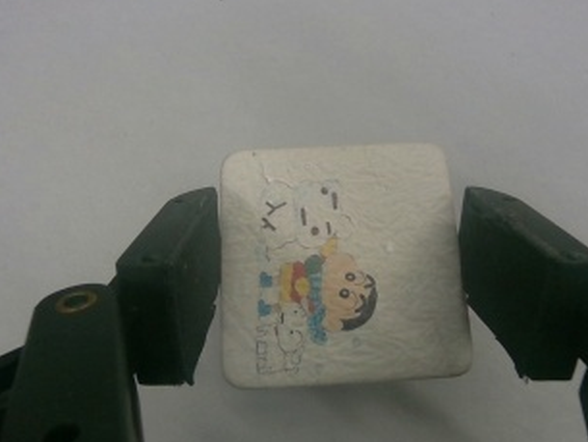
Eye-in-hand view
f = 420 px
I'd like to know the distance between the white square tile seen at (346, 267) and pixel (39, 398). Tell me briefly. Looks like 2.2 inches.
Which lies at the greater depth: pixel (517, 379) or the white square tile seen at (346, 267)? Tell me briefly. My answer is pixel (517, 379).
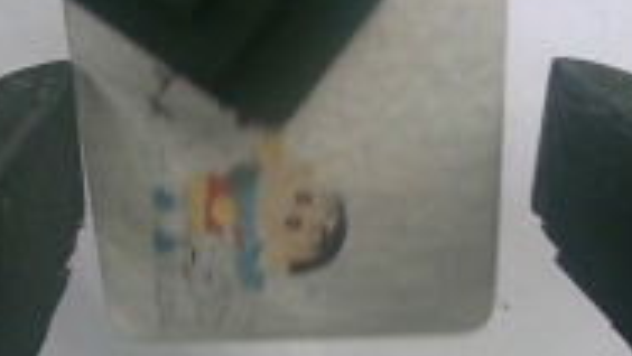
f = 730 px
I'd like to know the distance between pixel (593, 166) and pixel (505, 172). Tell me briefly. Looks like 4.5 inches.
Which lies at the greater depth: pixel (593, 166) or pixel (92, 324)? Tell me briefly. My answer is pixel (92, 324).
